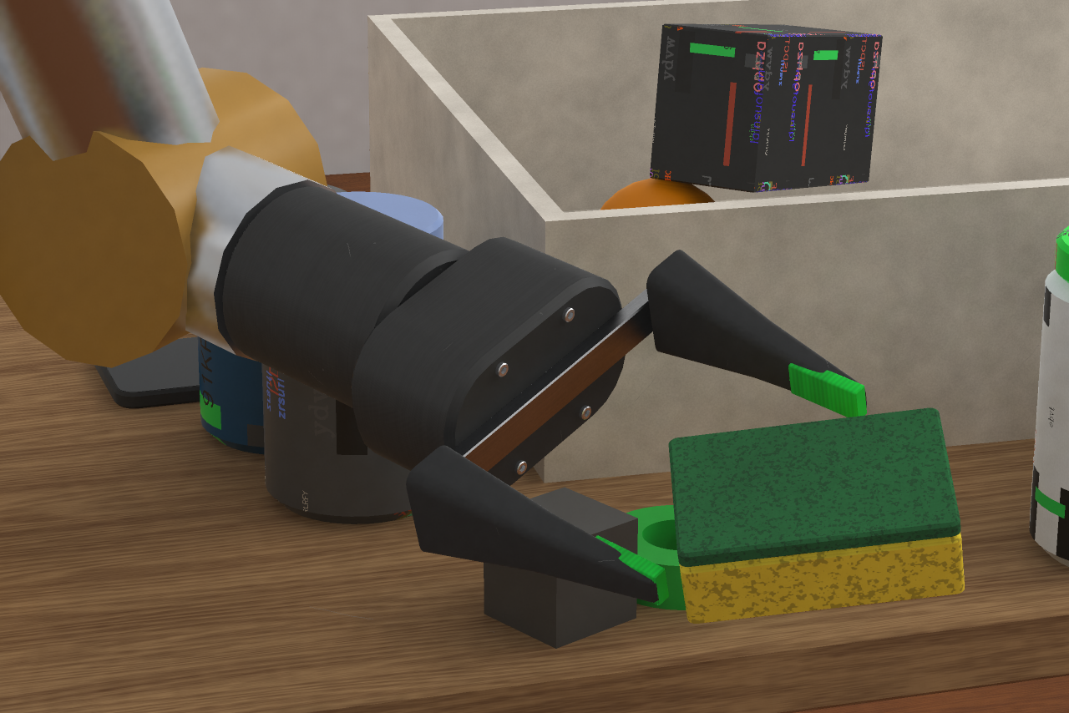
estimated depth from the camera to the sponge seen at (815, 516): 0.90m
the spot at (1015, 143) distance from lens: 1.71m
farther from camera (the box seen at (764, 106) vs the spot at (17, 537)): the box seen at (764, 106)
